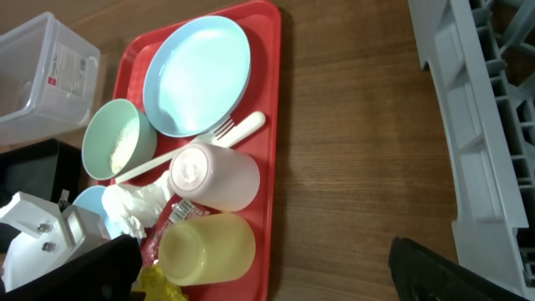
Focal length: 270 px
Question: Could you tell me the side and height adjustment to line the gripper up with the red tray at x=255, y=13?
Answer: 1.6 cm left / 8.8 cm up.

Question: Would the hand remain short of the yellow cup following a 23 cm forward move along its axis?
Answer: No.

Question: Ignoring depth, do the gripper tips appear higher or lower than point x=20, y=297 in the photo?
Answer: Higher.

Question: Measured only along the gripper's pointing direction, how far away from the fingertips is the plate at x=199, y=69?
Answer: 34.4 cm.

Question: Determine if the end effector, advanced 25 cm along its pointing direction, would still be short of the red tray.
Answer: Yes.

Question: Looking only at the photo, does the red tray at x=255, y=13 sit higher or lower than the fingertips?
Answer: Higher.

